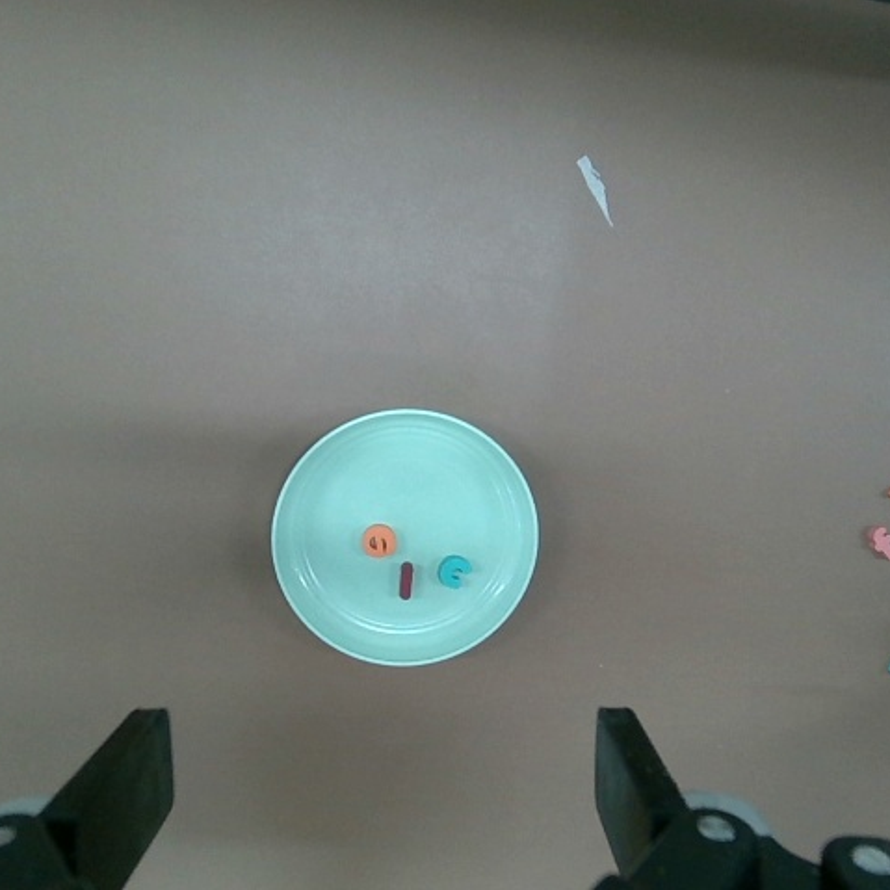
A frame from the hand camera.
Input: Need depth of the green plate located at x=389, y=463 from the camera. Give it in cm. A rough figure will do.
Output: 54 cm
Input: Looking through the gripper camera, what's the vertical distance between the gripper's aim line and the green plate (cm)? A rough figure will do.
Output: 2 cm up
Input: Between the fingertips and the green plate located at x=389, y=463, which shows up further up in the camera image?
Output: the green plate located at x=389, y=463
